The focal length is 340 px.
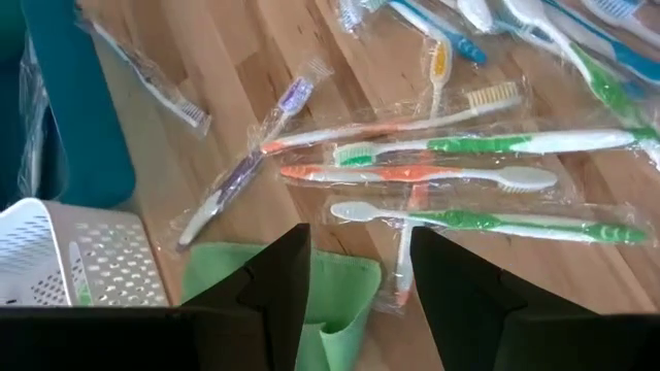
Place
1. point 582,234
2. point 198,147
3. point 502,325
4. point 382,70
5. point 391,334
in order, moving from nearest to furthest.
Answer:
point 502,325
point 582,234
point 391,334
point 382,70
point 198,147

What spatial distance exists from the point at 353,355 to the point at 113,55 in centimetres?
36.6

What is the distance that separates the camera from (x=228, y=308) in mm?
58

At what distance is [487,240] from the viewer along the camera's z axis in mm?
217

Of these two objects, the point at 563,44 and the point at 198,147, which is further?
the point at 198,147

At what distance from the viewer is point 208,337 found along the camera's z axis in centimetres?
3.7

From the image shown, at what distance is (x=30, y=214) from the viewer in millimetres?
248

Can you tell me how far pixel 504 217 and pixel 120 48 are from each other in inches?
14.72

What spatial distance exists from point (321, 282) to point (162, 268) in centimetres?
15.2

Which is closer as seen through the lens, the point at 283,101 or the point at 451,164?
the point at 451,164

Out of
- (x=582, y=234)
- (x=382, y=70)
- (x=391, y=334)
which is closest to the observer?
(x=582, y=234)

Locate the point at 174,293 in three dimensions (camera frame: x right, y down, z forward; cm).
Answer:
(-13.7, 9.2, 29.0)

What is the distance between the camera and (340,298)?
236 millimetres

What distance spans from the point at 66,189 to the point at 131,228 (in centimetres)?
5.8

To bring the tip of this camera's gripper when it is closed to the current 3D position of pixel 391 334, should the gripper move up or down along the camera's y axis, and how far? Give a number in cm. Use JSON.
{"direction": "down", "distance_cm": 8.2}

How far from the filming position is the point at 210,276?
0.275 meters

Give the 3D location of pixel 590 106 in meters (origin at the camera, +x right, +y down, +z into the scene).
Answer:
(0.159, -0.050, 0.203)

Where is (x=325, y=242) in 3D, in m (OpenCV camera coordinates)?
(-0.005, 0.041, 0.252)

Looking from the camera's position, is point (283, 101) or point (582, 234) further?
point (283, 101)

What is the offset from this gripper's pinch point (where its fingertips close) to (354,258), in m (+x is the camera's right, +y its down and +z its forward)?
(0.006, 0.031, 0.131)

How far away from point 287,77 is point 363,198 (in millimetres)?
121

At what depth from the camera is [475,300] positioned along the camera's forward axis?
0.068 m

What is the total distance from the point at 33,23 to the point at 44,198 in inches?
6.76

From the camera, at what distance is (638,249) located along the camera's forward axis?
0.191 metres

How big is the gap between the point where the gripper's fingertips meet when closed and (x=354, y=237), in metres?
0.137

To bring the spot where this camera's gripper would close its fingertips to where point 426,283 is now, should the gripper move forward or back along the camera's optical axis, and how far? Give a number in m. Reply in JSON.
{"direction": "back", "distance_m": 0.018}

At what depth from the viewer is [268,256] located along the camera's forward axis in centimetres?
8.1
